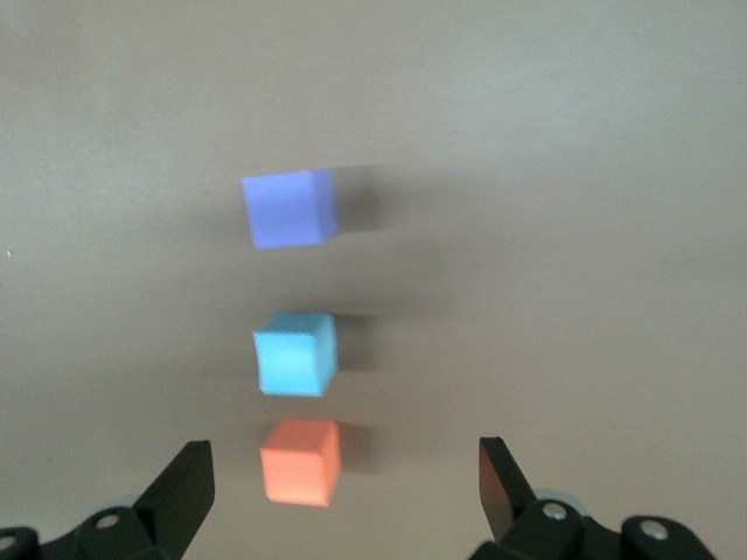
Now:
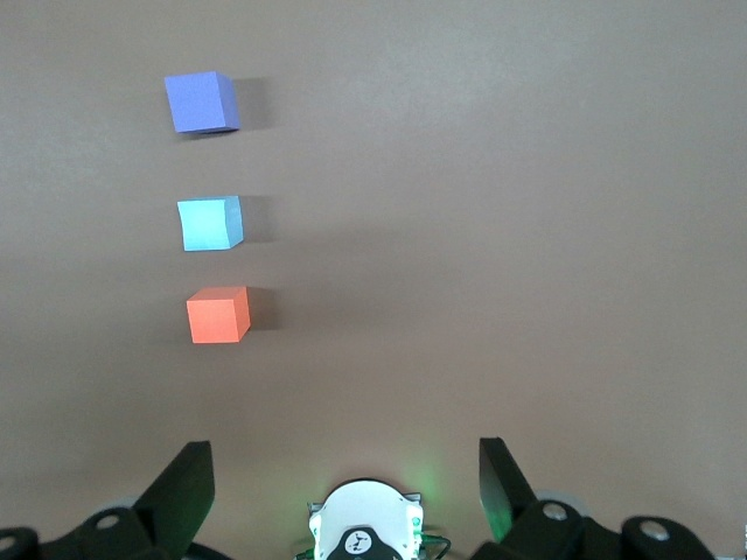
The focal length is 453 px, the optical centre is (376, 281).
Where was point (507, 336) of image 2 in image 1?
[694, 517]
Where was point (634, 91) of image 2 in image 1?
out of view
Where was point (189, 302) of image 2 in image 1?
[264, 452]
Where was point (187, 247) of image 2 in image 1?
[265, 390]
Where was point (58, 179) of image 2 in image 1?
[120, 282]
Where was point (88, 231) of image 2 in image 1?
[151, 343]
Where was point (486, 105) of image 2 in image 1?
[696, 205]
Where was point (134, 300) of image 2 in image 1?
[201, 424]
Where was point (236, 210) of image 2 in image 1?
[327, 338]
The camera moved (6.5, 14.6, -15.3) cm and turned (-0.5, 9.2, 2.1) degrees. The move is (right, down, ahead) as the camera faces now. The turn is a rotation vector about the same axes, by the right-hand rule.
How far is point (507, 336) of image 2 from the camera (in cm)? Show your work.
In image 1: (694, 517)
Lens distortion: small
Corrected for the turn = (694, 517) rotated by (0.5, -9.2, -2.1) degrees = (602, 481)
Parallax in y = 481 - 336 = 145 px
Pixels from centre = 481 - 281 = 200 px
Depth = (focal length × move down - pixels from centre × move ahead) / parallax = (453 × 14.6 - 200 × (-15.3)) / 145 = (6613.8 - (-3060)) / 145 = 9673.8 / 145 = 66.7 cm
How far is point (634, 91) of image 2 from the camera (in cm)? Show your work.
In image 1: out of view, so can't triangulate
Estimated depth ≈ 56.2 cm
